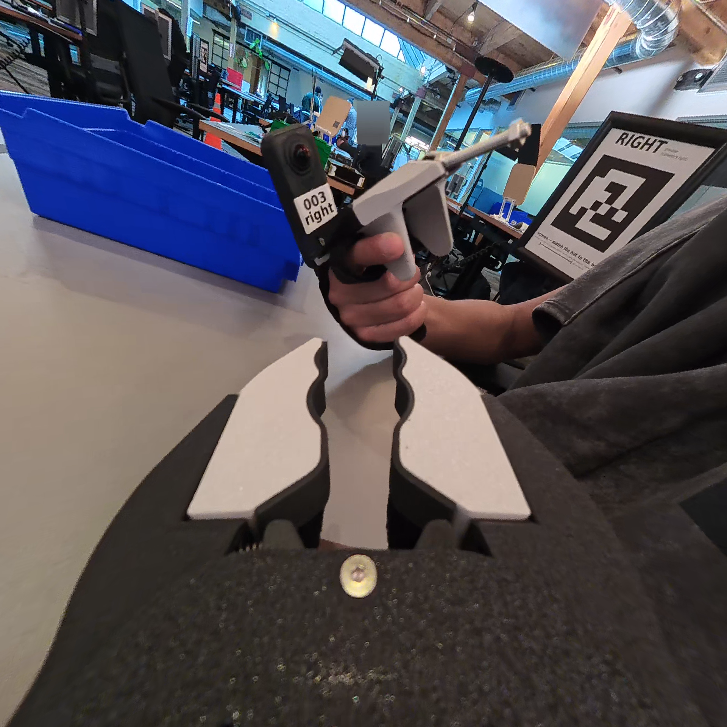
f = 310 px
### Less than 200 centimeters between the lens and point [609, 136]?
yes

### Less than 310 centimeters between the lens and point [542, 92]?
no

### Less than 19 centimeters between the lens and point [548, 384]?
no

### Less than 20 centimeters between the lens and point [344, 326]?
no

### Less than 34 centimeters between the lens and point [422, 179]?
yes

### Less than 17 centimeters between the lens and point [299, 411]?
yes

